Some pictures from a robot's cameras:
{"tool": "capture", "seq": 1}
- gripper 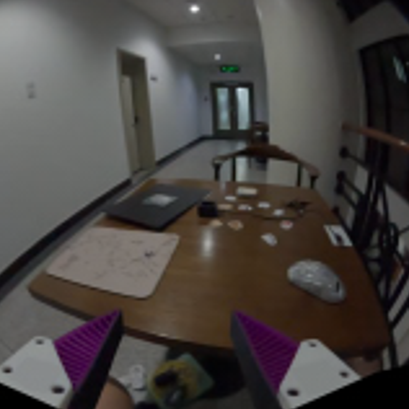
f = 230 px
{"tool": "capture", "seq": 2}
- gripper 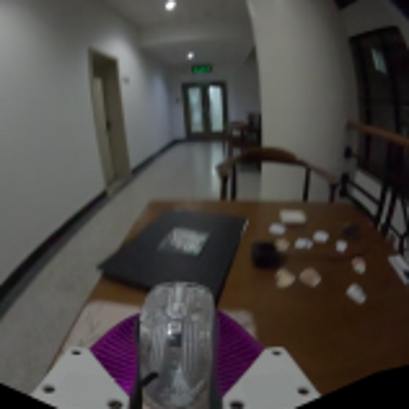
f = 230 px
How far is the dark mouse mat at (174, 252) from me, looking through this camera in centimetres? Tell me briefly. Looks like 44.0 centimetres.
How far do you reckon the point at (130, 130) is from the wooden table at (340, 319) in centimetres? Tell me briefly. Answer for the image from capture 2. Somewhere around 408.6 centimetres.
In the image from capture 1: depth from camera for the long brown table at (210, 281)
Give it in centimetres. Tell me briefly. I'd say 39.8 centimetres.
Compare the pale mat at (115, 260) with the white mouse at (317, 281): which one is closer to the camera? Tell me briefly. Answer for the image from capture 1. It's the white mouse.
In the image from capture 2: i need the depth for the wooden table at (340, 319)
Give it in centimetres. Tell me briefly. Looks like 27.6 centimetres.
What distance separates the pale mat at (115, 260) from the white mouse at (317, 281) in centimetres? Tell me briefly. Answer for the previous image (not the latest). It's about 40.7 centimetres.
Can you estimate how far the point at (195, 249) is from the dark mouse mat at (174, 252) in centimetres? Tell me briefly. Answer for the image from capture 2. Just about 4.2 centimetres.
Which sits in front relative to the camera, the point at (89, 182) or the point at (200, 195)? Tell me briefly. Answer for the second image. The point at (89, 182) is nearer.
